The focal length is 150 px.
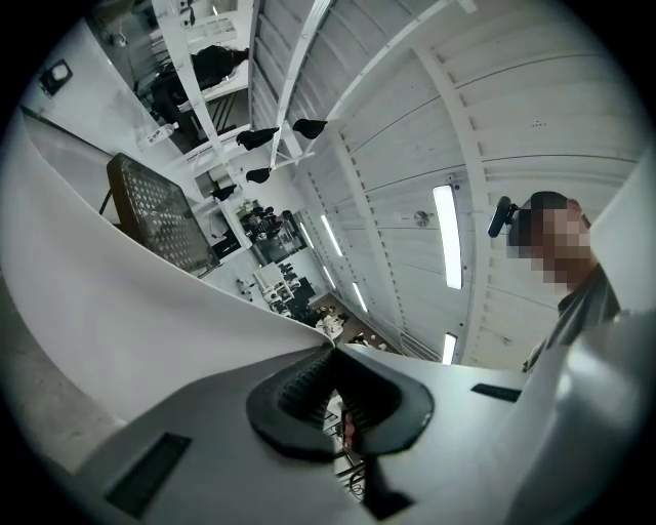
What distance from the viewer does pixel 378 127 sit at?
5.188 ft

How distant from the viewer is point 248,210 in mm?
2063

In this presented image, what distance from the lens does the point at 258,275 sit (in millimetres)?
2759

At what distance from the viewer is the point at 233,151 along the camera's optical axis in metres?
1.514

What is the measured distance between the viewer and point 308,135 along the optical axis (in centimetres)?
101.0

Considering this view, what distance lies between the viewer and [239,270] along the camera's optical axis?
99.96 inches

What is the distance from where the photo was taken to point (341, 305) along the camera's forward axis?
13.680ft

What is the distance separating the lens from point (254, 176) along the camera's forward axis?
1448mm

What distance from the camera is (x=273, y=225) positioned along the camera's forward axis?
236.4 cm

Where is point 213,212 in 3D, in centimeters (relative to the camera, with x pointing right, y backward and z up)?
(-173.6, -195.2, 76.8)
